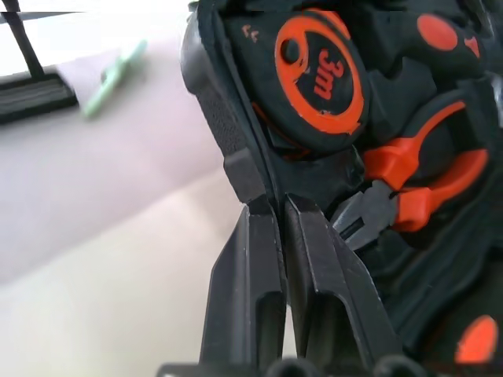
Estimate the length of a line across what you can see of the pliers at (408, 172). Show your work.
Actual span ~ 4.0 cm
Opposite edges: (386, 144), (437, 209)
Apparent span = sqrt((437 - 386)**2 + (209 - 144)**2) = 83 px
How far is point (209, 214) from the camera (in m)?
0.218
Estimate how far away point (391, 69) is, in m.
0.150
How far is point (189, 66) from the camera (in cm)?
10.3
